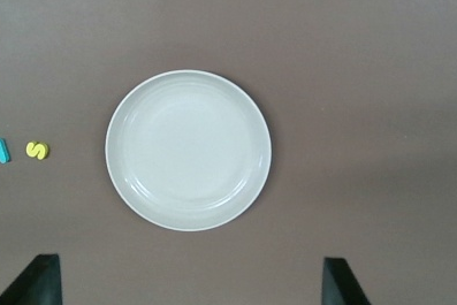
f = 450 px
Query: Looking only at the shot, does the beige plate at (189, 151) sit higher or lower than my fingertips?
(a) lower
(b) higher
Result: (b)
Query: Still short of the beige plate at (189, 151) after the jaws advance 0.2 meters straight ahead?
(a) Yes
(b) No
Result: (a)
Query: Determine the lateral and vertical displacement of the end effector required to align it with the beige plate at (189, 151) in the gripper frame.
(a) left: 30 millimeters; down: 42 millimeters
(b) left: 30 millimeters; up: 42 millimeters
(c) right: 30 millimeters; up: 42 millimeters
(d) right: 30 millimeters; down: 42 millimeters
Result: (a)
